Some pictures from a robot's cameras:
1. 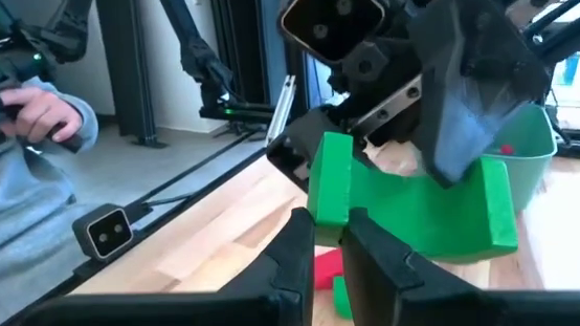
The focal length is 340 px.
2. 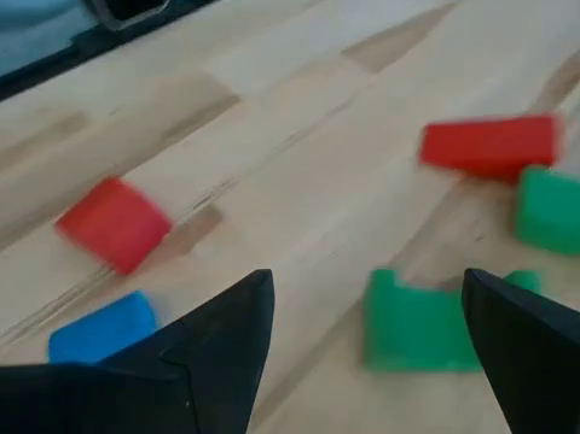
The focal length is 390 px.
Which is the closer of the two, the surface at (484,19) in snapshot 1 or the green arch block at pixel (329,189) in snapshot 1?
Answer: the green arch block at pixel (329,189) in snapshot 1
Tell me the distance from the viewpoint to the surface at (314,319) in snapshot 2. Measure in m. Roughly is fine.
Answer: 0.16 meters
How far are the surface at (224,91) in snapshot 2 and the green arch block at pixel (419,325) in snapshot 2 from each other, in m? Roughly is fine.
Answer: 0.17 meters
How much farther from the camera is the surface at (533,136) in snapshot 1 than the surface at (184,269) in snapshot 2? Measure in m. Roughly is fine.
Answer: 0.26 meters
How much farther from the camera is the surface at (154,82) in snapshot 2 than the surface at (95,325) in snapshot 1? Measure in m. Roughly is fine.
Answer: 0.21 meters
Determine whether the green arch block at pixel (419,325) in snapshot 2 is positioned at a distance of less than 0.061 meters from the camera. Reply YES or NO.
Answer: NO
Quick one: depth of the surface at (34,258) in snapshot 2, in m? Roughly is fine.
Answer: 0.18 meters
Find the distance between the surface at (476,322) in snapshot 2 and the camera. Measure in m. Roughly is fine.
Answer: 0.09 meters
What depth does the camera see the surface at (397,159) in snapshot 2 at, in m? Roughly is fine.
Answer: 0.20 meters
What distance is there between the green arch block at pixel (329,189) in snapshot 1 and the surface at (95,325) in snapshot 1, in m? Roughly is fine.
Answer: 0.07 meters
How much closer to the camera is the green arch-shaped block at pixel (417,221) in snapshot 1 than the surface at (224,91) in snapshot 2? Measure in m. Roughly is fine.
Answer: 0.12 meters
